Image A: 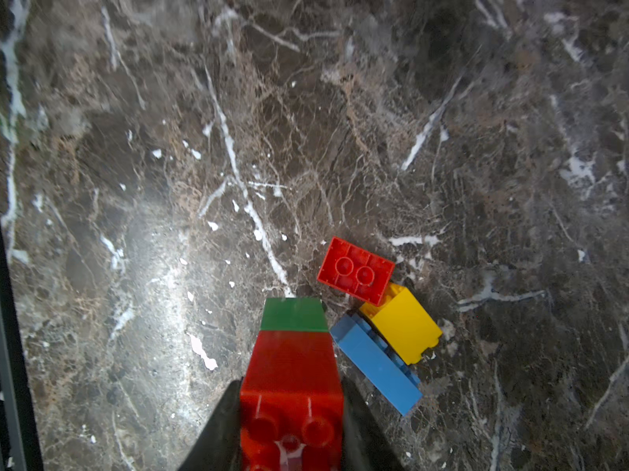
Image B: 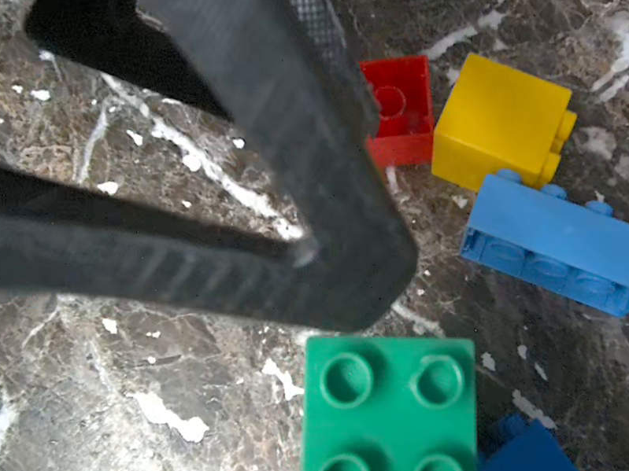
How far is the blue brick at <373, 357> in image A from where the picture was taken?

18.1 cm

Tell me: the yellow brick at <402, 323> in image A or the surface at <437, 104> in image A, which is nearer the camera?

the yellow brick at <402, 323> in image A

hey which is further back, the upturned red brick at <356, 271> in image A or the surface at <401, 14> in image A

the surface at <401, 14> in image A

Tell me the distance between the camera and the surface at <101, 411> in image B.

20.7 cm

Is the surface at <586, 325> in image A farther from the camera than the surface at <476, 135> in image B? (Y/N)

Y

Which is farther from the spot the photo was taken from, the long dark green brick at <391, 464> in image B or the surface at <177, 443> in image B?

the surface at <177, 443> in image B

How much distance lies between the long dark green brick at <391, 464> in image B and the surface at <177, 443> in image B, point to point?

13.3 cm

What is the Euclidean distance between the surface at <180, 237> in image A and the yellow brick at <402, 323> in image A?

17.3 cm

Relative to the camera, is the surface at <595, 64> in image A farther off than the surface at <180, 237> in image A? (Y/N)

Y

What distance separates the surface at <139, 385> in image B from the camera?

20.8 cm

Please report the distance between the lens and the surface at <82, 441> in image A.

18.3 cm

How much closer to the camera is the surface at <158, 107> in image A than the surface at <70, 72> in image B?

5.7 cm

